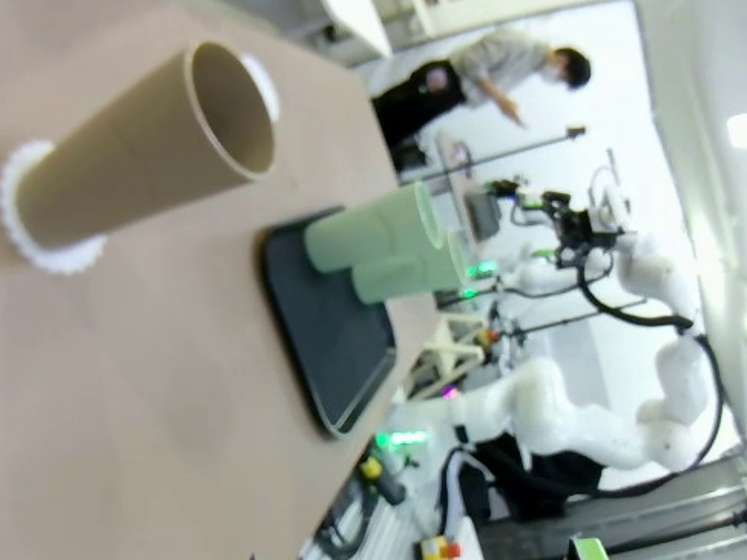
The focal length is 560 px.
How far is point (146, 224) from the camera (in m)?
0.42
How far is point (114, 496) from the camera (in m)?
0.34
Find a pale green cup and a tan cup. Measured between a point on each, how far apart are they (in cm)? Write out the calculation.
Pale green cup: at (396, 224), depth ≈ 64.2 cm
Tan cup: at (189, 135), depth ≈ 24.6 cm
Offset in the image plane ≈ 13.0 cm
Depth offset = 64.2 - 24.6 = 39.6 cm
Distance = √(offset in the image plane² + depth offset²) = √(13.0² + 39.6²) = 41.7 cm
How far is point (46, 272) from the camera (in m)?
0.32
